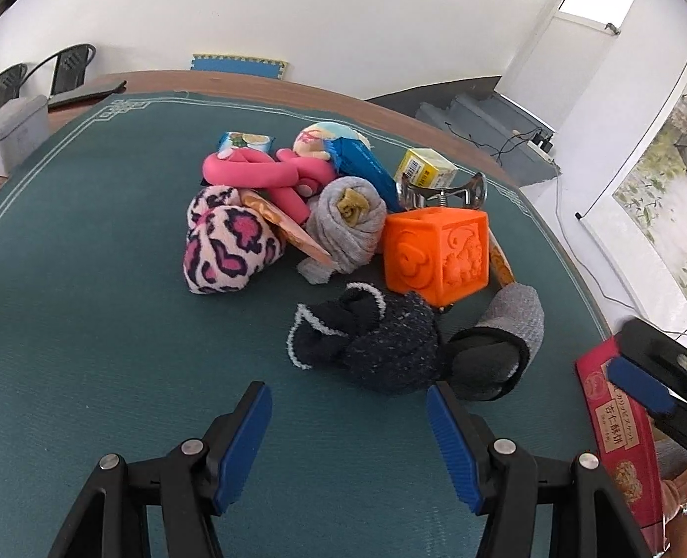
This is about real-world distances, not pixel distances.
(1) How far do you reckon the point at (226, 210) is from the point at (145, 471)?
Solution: 12.8 cm
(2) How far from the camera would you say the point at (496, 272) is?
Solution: 26.5 cm
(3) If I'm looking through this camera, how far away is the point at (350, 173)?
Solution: 20.5 cm
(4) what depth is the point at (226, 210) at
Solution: 15.0 cm
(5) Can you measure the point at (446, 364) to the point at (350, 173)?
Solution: 14.0 cm
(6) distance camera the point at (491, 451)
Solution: 6.6 cm
